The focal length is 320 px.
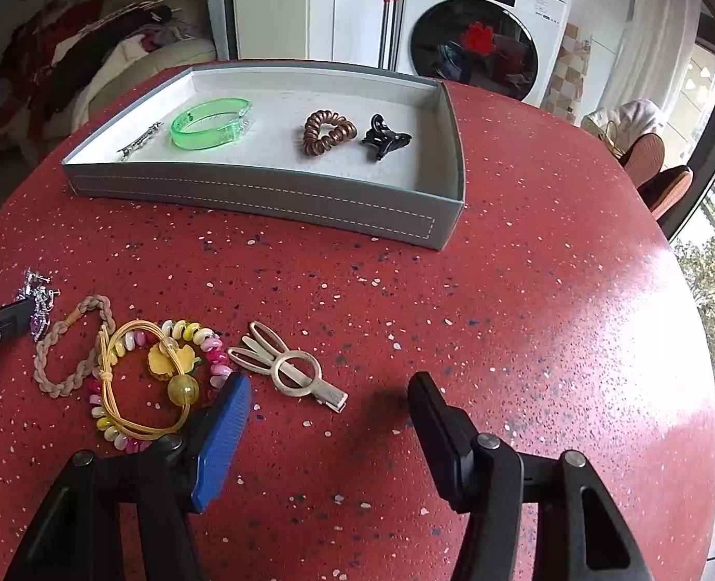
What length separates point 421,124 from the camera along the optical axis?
26.4 centimetres

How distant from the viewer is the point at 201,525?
0.086 metres

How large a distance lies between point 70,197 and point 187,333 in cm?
20.9

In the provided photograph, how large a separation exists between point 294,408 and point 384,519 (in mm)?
58

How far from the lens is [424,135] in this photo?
252mm

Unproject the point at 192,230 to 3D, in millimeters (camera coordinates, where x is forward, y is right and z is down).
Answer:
(168, -97, -36)

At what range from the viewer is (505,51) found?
836 mm

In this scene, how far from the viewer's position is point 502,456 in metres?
0.068

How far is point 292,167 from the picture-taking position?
202 millimetres

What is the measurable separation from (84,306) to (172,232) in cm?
6.9

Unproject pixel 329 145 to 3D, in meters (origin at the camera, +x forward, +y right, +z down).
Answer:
(0.197, -0.017, -0.097)

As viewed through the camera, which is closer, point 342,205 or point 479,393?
point 479,393

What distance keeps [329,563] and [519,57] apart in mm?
1372

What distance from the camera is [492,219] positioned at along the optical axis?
0.652 feet

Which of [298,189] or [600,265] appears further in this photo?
[600,265]

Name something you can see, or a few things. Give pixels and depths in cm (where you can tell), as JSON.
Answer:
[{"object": "green bangle", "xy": [210, 123]}, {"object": "braided cord bracelet", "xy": [72, 354]}, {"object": "red speckled desk", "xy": [492, 308], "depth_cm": 15.8}, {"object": "yellow cord hair tie", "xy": [155, 386]}, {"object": "brown spiral hair tie", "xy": [329, 131]}, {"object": "beige metal hair clip", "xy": [292, 370], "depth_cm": 12.5}]

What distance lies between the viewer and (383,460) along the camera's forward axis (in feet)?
0.365

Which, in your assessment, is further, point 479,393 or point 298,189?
point 298,189
